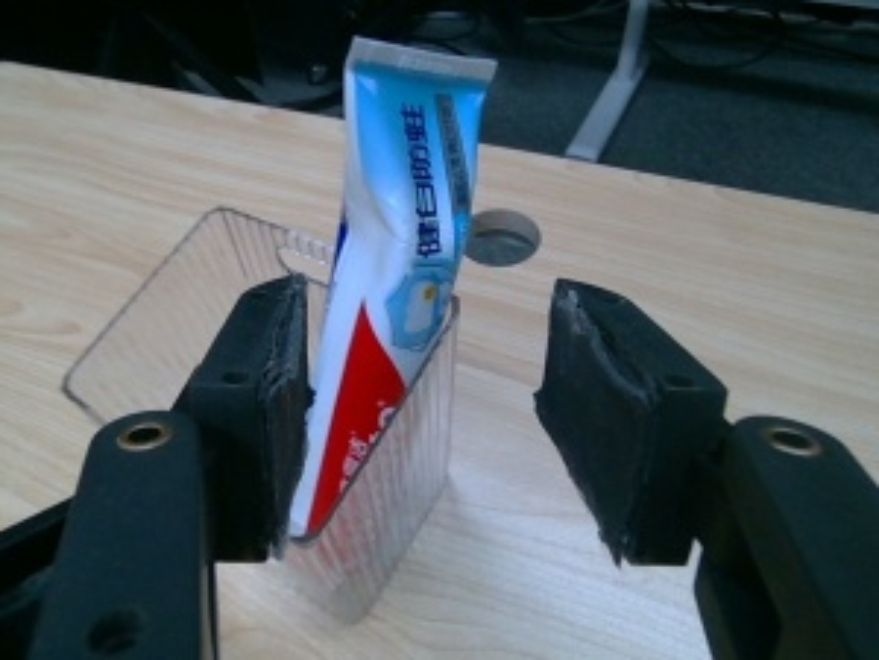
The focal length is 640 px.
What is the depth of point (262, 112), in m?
0.50
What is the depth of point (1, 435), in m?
0.33
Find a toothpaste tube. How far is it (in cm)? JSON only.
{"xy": [414, 92], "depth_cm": 17.7}
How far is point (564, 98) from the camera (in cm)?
152.0
